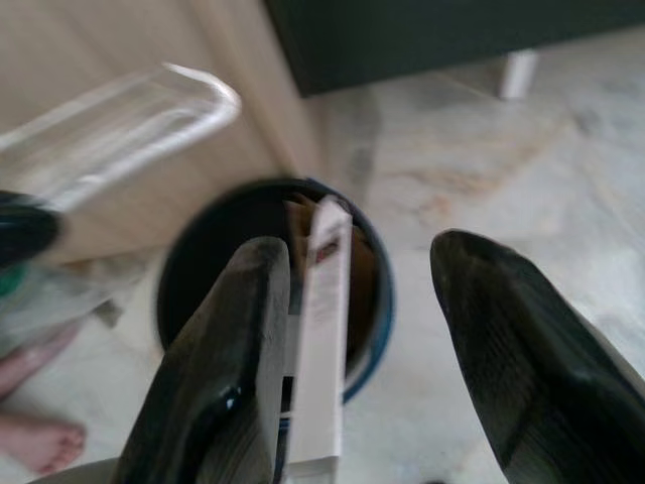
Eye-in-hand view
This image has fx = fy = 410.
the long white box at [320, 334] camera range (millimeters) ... 333
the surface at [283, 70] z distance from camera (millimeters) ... 499
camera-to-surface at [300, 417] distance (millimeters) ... 296
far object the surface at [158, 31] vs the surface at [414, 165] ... surface at [414, 165]
